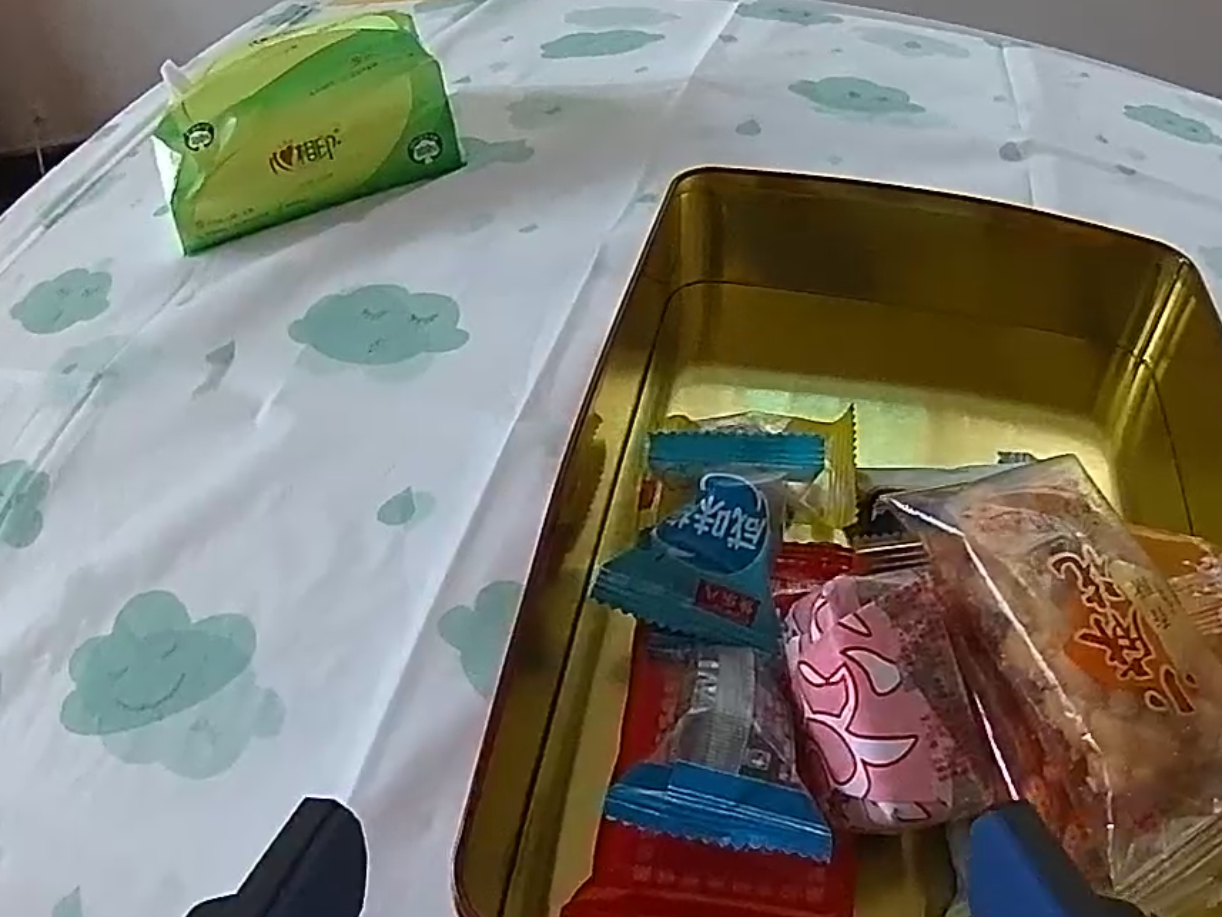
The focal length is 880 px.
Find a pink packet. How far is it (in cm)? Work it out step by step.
Position in the image: (859, 705)
Opposite edges: (838, 575), (922, 829)
Size in pixels = √((922 - 838)² + (829 - 575)²) = 268 px
Actual size ≈ 5.1 cm
Depth = focal length × actual size / size in pixels = 880 × 5.1 / 268 = 16.7 cm
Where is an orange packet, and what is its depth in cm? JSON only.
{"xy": [1101, 662], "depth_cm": 15.0}
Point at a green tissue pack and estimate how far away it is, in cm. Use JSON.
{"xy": [310, 127], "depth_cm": 31.4}
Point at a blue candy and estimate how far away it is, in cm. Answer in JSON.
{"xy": [716, 534], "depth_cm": 19.2}
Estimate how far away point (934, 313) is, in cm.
28.8
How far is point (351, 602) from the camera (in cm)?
23.1
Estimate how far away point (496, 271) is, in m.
0.310
